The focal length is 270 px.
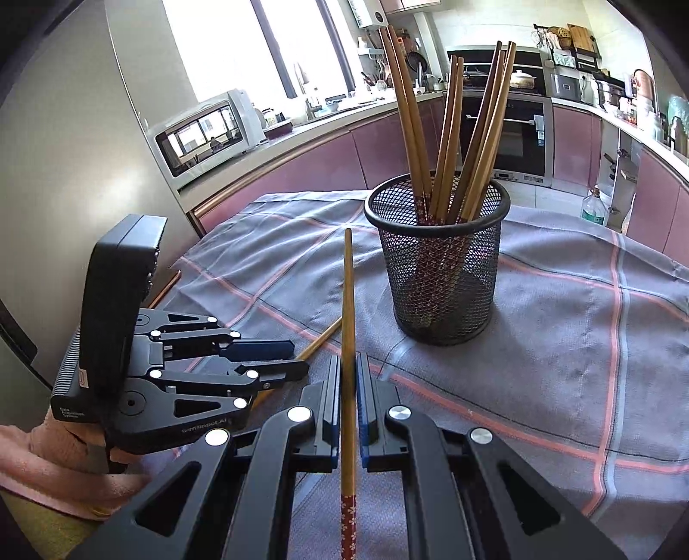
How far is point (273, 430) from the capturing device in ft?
0.23

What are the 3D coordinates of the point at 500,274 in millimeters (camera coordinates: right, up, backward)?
(138, 22, -208)

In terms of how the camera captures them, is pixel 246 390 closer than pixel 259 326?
Yes

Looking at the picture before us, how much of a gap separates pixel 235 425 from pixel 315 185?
89.9 cm

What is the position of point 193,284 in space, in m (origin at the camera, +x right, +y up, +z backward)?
(-0.229, 0.020, -0.348)

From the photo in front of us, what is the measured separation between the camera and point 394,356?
182 millimetres

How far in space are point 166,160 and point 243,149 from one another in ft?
0.92

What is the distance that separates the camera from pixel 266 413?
17.9cm

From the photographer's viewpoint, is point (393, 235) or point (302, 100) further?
point (302, 100)

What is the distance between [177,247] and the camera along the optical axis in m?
0.49

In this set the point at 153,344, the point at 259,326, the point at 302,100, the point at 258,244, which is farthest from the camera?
the point at 302,100

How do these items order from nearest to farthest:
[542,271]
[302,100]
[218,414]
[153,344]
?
[218,414]
[153,344]
[542,271]
[302,100]

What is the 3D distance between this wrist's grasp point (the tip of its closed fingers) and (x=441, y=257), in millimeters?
76

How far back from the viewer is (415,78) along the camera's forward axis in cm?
179.0

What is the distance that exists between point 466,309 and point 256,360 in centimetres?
15.8

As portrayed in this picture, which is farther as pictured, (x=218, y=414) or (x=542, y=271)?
(x=542, y=271)

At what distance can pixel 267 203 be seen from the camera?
0.49 meters

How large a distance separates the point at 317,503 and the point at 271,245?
31.9cm

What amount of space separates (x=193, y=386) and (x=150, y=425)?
0.04 metres

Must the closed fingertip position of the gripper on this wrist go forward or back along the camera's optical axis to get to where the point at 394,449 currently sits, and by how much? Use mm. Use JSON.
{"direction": "back", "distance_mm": 61}

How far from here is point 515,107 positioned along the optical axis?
130.6cm

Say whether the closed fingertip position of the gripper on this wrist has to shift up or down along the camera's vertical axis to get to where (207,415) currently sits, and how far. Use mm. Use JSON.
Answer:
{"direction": "down", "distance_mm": 22}

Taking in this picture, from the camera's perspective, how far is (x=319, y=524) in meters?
0.11

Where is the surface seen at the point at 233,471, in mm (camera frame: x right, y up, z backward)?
(-34, -52, -62)

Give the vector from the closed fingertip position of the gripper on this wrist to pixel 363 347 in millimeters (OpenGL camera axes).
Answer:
(12, -1, -68)

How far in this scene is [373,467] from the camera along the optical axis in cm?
6.8

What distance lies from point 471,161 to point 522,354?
0.14 m
